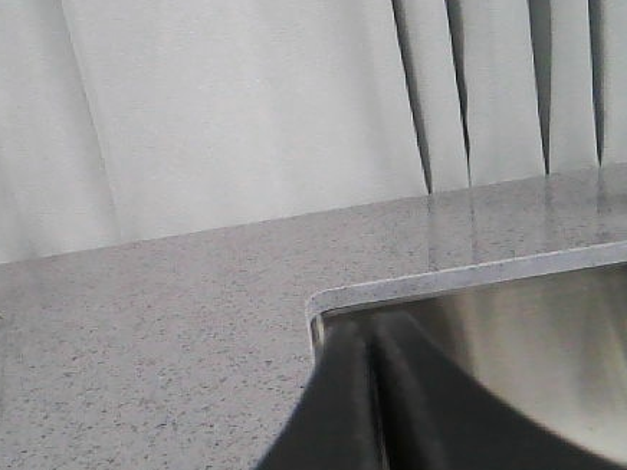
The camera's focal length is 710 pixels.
camera proximity the spot at pixel (48,118) vs the sink at (558,322) = sink at (558,322)
estimated depth of the worktop at (128,381) (cm) = 40.2
the spot at pixel (87,439)–the sink at (558,322) distance (cm) = 30.3
the spot at pixel (545,51) vs the spot at pixel (87,439) closest = spot at pixel (87,439)
the spot at pixel (36,158)/the spot at pixel (46,444) closer to camera = spot at pixel (46,444)
Distance (the worktop at (128,381), the spot at pixel (541,295)) (cm) = 26.9
depth to the spot at pixel (153,331) (cm) = 45.9
the spot at pixel (36,158) to the spot at pixel (153,331) straight line (cm) = 23.2
